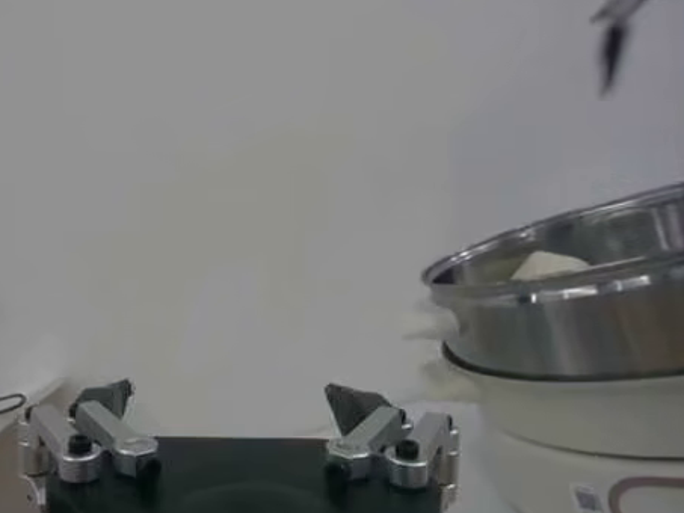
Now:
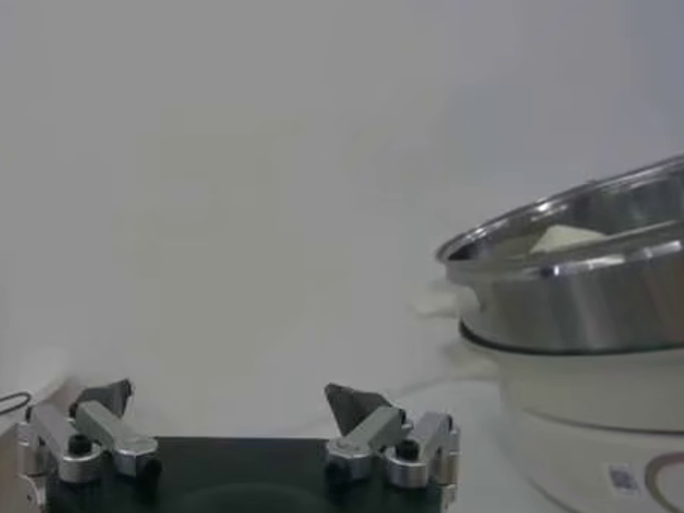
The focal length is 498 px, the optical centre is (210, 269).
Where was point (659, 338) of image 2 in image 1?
[625, 368]
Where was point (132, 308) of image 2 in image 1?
[128, 314]
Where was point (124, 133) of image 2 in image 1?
[127, 143]
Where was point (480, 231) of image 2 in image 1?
[465, 254]
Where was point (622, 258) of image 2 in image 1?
[595, 290]
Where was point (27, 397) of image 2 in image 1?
[22, 398]
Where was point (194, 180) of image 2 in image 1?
[193, 191]
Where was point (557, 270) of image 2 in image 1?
[534, 298]
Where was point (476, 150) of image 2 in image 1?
[470, 171]
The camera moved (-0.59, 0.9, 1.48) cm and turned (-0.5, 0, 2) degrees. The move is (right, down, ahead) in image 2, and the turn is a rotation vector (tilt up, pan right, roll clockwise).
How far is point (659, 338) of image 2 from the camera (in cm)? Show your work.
Same point in image 1: (625, 368)
Lens distortion: small
Without the rotation = (625, 368) rotated by (0.5, 0, -2) degrees = (627, 349)
Disparity in x = 627 - 659 = -32 px
Pixels from centre = 627 - 210 = 417 px
Depth = (focal length * move right - pixels from centre * move ahead) / disparity = (498 * (-0.59) - 417 * 1.48) / (-32) = (-293.82 - 617.16) / (-32) = -910.98 / (-32) = 28.5 cm
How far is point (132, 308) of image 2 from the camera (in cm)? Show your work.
Same point in image 1: (128, 314)
Lens distortion: small
Without the rotation = (128, 314) rotated by (0.5, 0, -2) degrees = (130, 312)
Disparity in y = 312 - 308 = 4 px, too small to triangulate
Depth by eye ~ 76.9 cm
